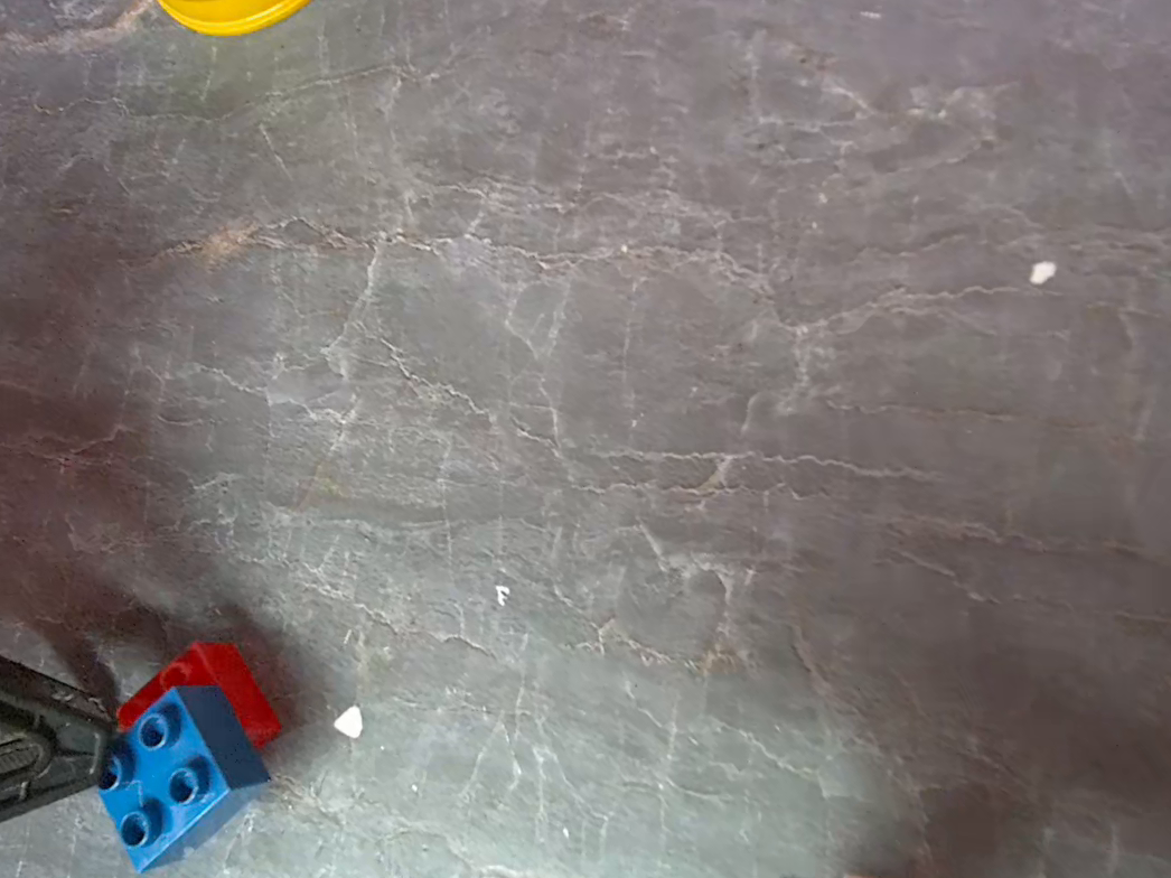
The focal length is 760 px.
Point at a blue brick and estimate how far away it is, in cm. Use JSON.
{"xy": [186, 776], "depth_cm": 19.6}
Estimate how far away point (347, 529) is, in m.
0.244
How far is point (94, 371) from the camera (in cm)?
27.4
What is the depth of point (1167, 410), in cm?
20.7
